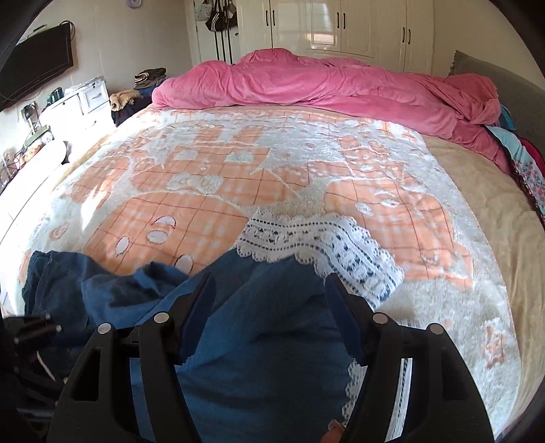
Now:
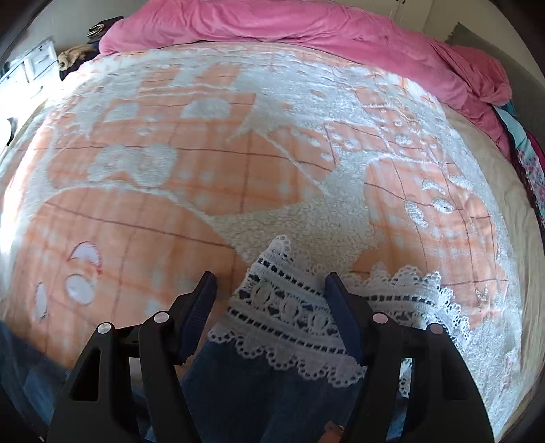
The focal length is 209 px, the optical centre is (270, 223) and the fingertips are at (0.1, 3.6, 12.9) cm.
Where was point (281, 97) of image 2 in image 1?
[284, 149]
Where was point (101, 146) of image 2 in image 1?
[174, 172]
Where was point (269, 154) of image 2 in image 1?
[271, 180]
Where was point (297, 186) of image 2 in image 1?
[284, 193]
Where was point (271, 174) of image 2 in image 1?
[271, 188]
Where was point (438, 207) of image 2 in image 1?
[385, 204]
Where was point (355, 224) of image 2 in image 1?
[314, 210]
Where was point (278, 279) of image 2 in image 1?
[259, 224]
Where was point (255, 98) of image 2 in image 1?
[268, 151]
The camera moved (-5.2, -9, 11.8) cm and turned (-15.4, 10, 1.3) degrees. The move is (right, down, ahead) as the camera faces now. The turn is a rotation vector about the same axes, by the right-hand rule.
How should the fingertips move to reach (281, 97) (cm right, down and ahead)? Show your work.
Match in image 1: (284, 149)
Lens distortion: large, but it mostly cancels out here
Corrected for the turn = (284, 149) rotated by (15.4, -10, -1.3) degrees = (244, 77)
Parallax in x = 244 − 281 = -37 px
Pixels from centre = 244 − 270 = -26 px
Depth = (focal length × move right − pixels from centre × move ahead) / parallax = (209 × (-5.2) − (-26) × 11.8) / (-37) = (-1086.8 − (-306.8)) / (-37) = -780 / (-37) = 21.1 cm
Right of the camera ≈ 1.2 cm
Down from the camera ≈ -14.6 cm
From the fingertips = (right, down, depth) − fingertips = (1.2, -14.6, 21.1) − (0.1, 3.6, 12.9) = (1.1, -18.2, 8.2) cm
Would the fingertips close on that exact spot? no
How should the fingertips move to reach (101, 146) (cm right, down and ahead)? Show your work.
Match in image 1: (174, 172)
Lens distortion: too large to triangulate
Estimated depth ≈ 16.0 cm
Right of the camera ≈ -18.6 cm
Down from the camera ≈ -8.5 cm
From the fingertips = (right, down, depth) − fingertips = (-18.6, -8.5, 16.0) − (0.1, 3.6, 12.9) = (-18.7, -12.1, 3.1) cm
Would the fingertips close on that exact spot? no
